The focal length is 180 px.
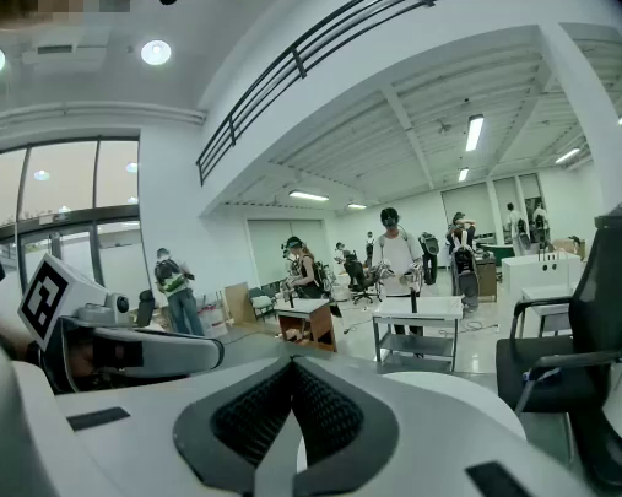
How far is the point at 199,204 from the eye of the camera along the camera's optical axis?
334.4 centimetres

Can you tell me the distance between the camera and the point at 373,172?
12.941 feet

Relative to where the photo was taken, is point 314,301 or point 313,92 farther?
point 314,301

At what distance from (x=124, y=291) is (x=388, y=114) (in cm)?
489.9

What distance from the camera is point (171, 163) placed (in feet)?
9.914

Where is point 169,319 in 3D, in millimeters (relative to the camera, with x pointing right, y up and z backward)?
(-2223, -1101, -2315)

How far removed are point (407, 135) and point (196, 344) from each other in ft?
9.962

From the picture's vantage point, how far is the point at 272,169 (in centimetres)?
287.6

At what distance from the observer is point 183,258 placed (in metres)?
3.069

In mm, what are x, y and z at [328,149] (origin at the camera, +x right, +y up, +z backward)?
(282, 1549, -2732)

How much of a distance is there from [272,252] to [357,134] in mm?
3461

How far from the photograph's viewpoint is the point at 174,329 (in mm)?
2253

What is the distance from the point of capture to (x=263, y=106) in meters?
2.180

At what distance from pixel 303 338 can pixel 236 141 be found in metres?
3.016

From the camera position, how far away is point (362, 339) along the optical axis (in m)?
2.493

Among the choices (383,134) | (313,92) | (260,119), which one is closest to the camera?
(313,92)

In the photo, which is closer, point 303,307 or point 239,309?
point 303,307

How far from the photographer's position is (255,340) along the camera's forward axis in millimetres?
2474

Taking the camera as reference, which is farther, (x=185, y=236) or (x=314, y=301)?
(x=185, y=236)

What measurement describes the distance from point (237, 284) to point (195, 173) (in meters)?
2.609

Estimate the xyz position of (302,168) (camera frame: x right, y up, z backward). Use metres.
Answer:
(-0.141, 1.452, -3.248)

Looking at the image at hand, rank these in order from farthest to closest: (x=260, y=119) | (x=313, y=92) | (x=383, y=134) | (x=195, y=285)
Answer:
(x=195, y=285)
(x=383, y=134)
(x=260, y=119)
(x=313, y=92)

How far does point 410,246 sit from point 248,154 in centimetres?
222.4
